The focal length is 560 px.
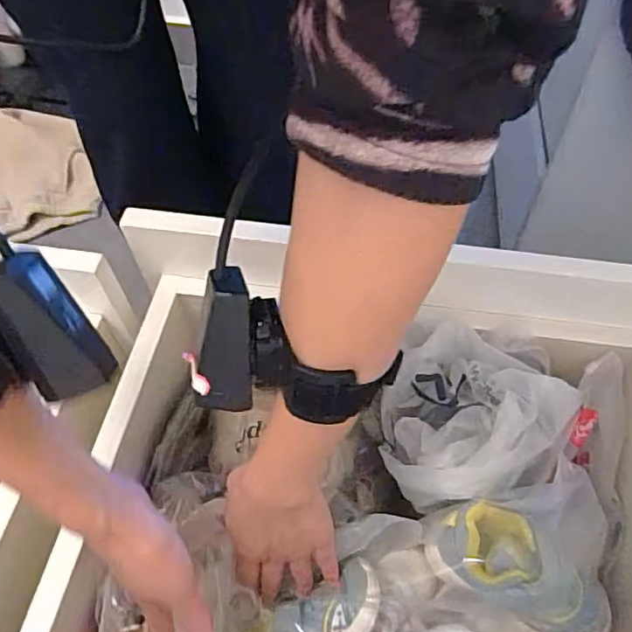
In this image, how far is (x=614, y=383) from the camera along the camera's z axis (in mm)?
472

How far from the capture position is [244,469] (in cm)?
35.4

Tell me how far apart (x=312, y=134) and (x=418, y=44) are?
0.058 m

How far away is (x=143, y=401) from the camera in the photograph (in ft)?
1.533

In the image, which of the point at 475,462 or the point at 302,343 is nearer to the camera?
the point at 302,343

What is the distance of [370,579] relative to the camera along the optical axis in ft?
1.373

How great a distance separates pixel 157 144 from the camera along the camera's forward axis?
487 millimetres

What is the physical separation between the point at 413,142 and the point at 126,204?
0.361 m

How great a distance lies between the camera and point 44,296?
26.0 cm

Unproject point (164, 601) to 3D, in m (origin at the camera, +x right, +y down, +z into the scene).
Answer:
(-0.090, 0.172, 0.333)

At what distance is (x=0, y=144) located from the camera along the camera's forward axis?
1017mm

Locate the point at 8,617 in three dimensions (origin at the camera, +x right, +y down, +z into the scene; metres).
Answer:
(-0.200, 0.198, 0.371)

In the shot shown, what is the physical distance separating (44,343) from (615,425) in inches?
17.45

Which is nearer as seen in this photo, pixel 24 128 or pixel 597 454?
pixel 597 454

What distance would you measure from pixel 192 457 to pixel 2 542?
16.7 cm

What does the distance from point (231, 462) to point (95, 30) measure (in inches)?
13.56

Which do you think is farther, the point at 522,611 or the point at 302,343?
the point at 522,611

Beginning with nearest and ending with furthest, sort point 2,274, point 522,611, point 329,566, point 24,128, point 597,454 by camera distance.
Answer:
point 2,274 < point 522,611 < point 329,566 < point 597,454 < point 24,128

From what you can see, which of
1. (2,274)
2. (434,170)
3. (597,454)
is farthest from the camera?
(597,454)

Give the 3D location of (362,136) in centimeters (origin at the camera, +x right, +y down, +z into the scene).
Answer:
(1.7, -6.0, 19.6)

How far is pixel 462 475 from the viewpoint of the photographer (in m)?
0.404

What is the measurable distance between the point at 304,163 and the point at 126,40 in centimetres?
28.5

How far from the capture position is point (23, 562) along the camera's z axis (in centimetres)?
38.9
